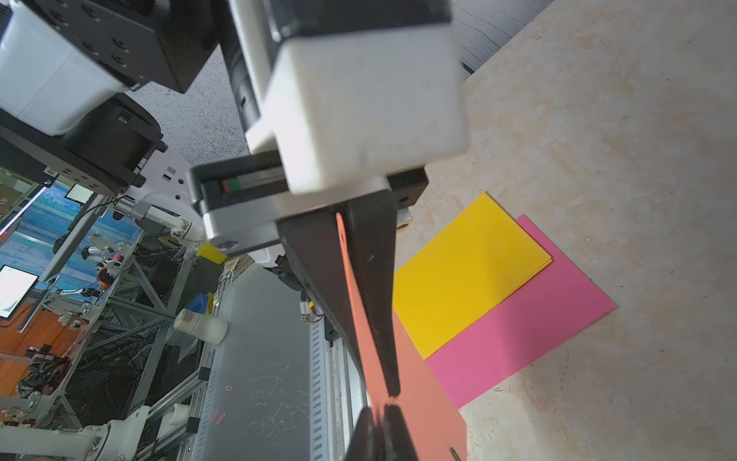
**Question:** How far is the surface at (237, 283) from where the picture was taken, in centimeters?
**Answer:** 89.3 centimeters

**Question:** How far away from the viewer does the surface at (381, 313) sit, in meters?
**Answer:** 0.111 meters

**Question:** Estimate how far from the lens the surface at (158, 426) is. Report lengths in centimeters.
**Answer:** 81.2 centimeters

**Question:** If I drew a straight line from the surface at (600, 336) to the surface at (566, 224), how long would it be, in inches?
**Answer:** 4.8 inches

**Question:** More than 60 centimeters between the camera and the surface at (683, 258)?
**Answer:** No

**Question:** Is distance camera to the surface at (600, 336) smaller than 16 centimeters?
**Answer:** No

